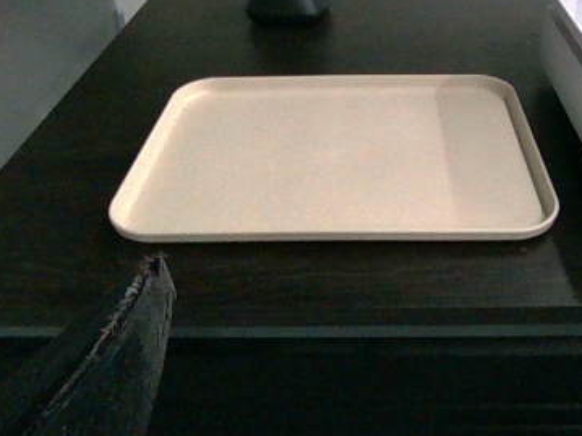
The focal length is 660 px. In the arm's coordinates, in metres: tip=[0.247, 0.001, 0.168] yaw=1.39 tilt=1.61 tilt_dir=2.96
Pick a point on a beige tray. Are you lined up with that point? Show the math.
Beige tray: at (295, 158)
Where the gripper would land, going straight down: below the image
Offset right in the image ≈ -0.068 m
Offset up in the image ≈ 0.361 m
Image right, in the arm's axes = (cos(yaw), sin(yaw)) = (cos(1.39), sin(1.39)) = (0.180, 0.984)
Image up, in the arm's axes = (-sin(yaw), cos(yaw)) = (-0.984, 0.180)
Move = offset right · image right + offset up · image up = -0.068 · (0.180, 0.984) + 0.361 · (-0.984, 0.180) = (-0.367, -0.002) m
Goal = tip + move = (0.247, 0.001) + (-0.367, -0.002) = (-0.120, -0.001) m
Distance to move = √((-0.367)² + (-0.002)²) = 0.367 m
Lined up (within 0.02 m)? 0.367 ≥ 0.02, so no
